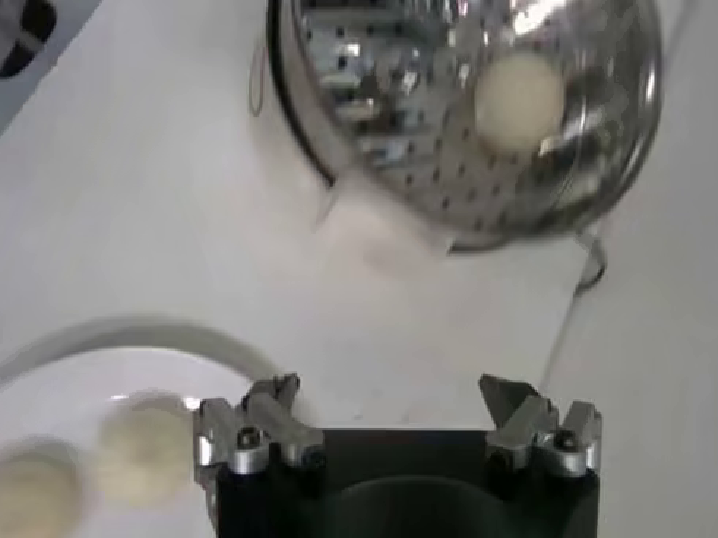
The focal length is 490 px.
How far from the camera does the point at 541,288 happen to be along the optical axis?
570 millimetres

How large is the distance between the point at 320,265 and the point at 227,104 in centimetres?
17.7

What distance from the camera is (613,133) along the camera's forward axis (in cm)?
37.2

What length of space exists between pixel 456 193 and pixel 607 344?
0.980 ft

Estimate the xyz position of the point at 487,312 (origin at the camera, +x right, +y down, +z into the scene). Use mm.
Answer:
(146, 49, 546)

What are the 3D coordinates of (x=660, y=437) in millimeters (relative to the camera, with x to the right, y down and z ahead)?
(294, 165, 463)

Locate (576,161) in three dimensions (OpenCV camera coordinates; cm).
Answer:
(17.6, -8.7, 38.9)

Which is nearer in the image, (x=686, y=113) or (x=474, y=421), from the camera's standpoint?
(x=474, y=421)

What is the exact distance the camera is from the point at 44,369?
37.9 cm

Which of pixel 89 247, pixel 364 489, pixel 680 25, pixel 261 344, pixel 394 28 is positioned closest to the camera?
pixel 364 489

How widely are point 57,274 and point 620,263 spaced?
0.600 m

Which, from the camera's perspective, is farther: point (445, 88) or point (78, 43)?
point (78, 43)

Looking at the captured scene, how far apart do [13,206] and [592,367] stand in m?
0.586

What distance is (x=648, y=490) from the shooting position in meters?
0.445

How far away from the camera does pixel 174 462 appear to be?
16.61 inches

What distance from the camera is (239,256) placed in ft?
1.504

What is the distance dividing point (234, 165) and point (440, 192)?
20.6cm

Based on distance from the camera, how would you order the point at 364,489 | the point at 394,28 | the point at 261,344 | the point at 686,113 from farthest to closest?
the point at 686,113 > the point at 261,344 > the point at 394,28 > the point at 364,489

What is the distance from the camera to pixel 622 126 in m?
0.370

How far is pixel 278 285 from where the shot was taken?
470mm

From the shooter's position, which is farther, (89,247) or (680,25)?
(680,25)

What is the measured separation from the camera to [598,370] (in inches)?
20.91

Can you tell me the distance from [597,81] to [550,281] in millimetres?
245
